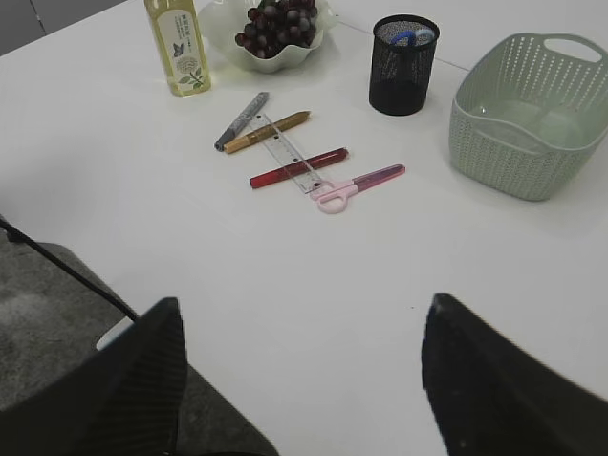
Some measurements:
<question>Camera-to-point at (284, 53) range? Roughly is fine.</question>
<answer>663mm</answer>
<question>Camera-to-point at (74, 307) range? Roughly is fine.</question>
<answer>1337mm</answer>
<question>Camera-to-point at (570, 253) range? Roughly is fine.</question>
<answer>484mm</answer>
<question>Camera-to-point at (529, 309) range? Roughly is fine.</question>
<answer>447mm</answer>
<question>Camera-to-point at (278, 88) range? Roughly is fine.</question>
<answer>689mm</answer>
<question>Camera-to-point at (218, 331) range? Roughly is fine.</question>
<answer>447mm</answer>
